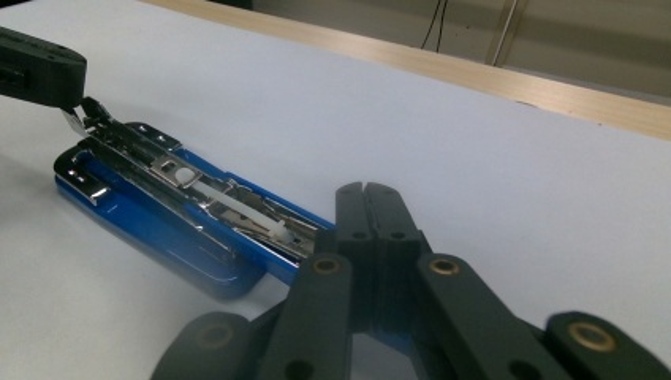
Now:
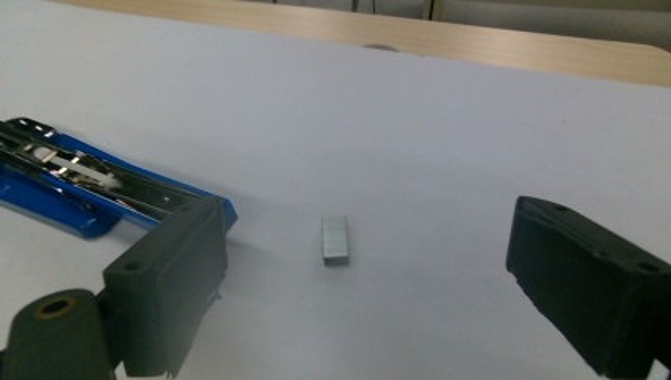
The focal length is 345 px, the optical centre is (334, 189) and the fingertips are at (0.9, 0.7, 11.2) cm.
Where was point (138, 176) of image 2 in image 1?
[315, 227]
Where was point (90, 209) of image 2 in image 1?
[235, 260]
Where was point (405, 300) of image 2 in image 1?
out of view
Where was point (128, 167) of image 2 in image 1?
[304, 213]
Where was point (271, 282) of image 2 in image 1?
out of view
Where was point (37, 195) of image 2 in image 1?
[158, 226]
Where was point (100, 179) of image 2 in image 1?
[269, 227]
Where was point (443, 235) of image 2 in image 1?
out of view
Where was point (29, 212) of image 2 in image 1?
[143, 246]
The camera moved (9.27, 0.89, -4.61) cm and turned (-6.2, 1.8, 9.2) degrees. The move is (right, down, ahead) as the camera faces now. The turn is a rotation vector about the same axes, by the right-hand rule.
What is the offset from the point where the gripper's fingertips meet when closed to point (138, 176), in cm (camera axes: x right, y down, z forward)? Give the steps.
Match in image 1: (315, 227)
Lens distortion: small
Without the rotation = (315, 227) rotated by (6.2, -1.8, -9.2) degrees = (308, 193)
Parallax in x = 308 − 138 = 170 px
Pixels from centre = 308 − 334 = -26 px
Depth = (focal length × move right − pixels from centre × move ahead) / parallax = (345 × 9.27 − (-26) × (-4.61)) / 170 = (3198.15 − 119.86) / 170 = 3078.29 / 170 = 18.1 cm
Right of the camera = (x − centre x) × depth / focal length = (138 − 334) × 18.1 / 345 = -10.3 cm
Down from the camera = (y − centre y) × depth / focal length = (176 − 189) × 18.1 / 345 = -0.7 cm
From the fingertips = (right, down, depth) − fingertips = (-10.3, -0.7, 18.1) − (0.9, 0.7, 11.2) = (-11.2, -1.4, 6.9) cm
Between the fingers? no
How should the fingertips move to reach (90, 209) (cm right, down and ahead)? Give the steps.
Match in image 1: (235, 260)
Lens distortion: small
Without the rotation = (235, 260) rotated by (6.2, -1.8, -9.2) degrees = (235, 238)
Parallax in x = 235 − 90 = 145 px
Pixels from centre = 235 − 334 = -99 px
Depth = (focal length × move right − pixels from centre × move ahead) / parallax = (345 × 9.27 − (-99) × (-4.61)) / 145 = (3198.15 − 456.39) / 145 = 2741.76 / 145 = 18.9 cm
Right of the camera = (x − centre x) × depth / focal length = (90 − 334) × 18.9 / 345 = -13.4 cm
Down from the camera = (y − centre y) × depth / focal length = (209 − 189) × 18.9 / 345 = 1.1 cm
From the fingertips = (right, down, depth) − fingertips = (-13.4, 1.1, 18.9) − (0.9, 0.7, 11.2) = (-14.3, 0.4, 7.7) cm
Between the fingers? no
